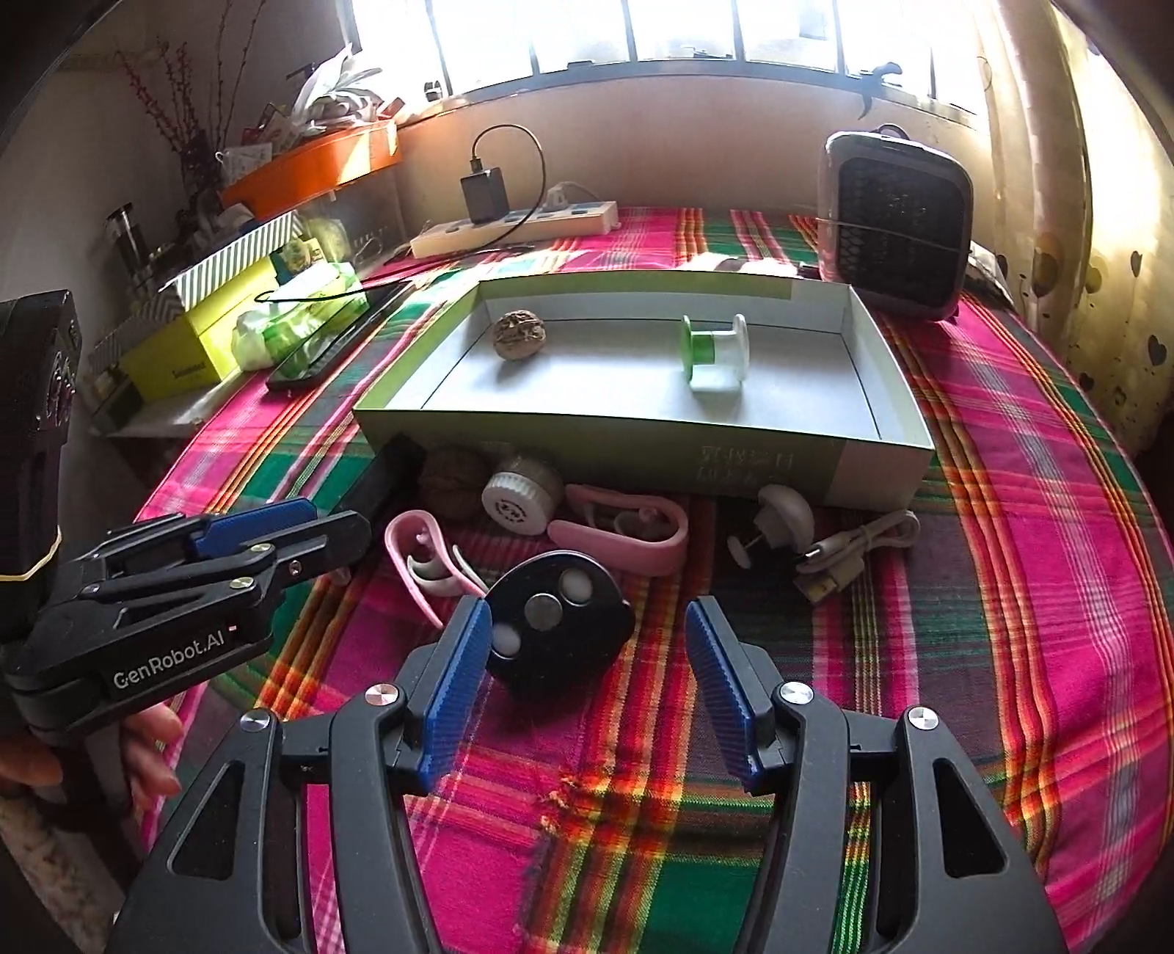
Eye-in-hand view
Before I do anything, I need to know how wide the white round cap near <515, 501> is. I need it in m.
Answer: 0.026 meters
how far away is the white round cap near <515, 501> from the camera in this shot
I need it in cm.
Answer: 15.7 centimeters
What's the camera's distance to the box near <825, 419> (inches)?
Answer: 7.4 inches
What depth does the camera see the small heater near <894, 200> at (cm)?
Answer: 19.6 centimeters
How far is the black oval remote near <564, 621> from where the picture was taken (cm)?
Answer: 12.5 centimeters
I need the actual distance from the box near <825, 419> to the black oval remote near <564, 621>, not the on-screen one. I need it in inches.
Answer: 6.0 inches
